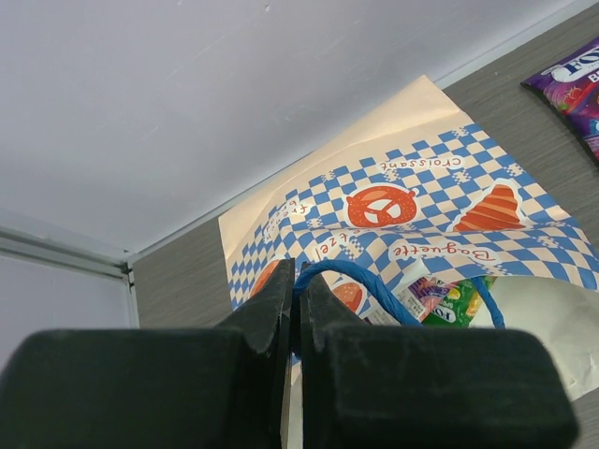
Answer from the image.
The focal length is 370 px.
The estimated depth of the checkered paper bag seen at (421, 201) from the camera is ten inches.
Between the checkered paper bag seen at (421, 201) and pixel (355, 117), the distance is thirteen inches.
The camera's distance to pixel (241, 171) comes out to twenty-three inches.
Pixel (355, 117) sits twenty-two inches from the camera.
Pixel (190, 276) sits twenty-four inches from the camera.
Looking at pixel (585, 26) and pixel (44, 115), the one further back is pixel (585, 26).
